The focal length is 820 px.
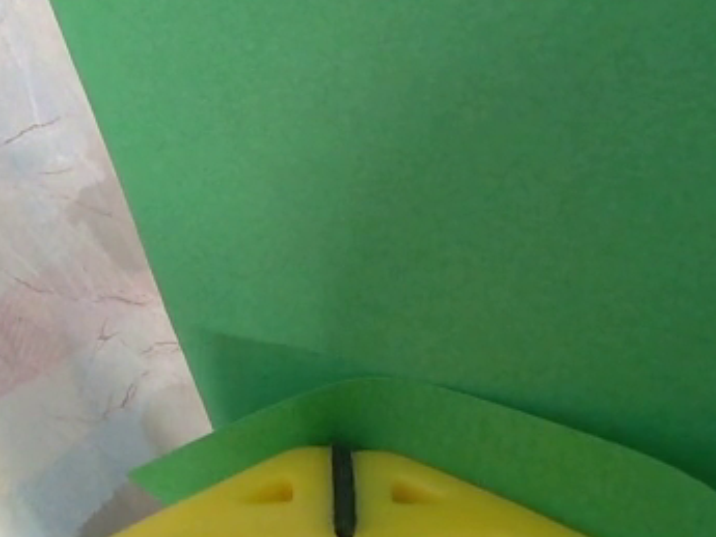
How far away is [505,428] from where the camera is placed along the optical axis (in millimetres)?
77

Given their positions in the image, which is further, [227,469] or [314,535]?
[227,469]

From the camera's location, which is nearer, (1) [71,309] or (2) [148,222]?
(2) [148,222]

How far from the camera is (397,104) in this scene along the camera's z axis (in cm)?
6.9

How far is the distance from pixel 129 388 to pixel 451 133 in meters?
0.077

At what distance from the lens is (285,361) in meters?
0.096

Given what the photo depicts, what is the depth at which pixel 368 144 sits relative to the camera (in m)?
0.073

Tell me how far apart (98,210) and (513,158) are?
0.063 meters

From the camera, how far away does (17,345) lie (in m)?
0.145

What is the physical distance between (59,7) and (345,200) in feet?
0.146

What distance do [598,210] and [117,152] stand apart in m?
0.061

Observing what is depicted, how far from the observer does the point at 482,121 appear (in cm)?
6.5

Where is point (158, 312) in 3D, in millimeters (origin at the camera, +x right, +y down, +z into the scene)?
(-27, 6, 109)

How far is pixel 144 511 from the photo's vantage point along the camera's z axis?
0.141 meters

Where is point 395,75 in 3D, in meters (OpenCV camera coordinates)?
(0.003, -0.016, 0.068)

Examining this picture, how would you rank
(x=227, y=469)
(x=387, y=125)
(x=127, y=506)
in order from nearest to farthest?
(x=387, y=125), (x=227, y=469), (x=127, y=506)

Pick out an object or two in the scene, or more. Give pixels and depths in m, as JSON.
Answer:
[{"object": "green paper", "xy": [551, 61], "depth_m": 0.059}]

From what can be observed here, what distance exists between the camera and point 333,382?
0.091 metres
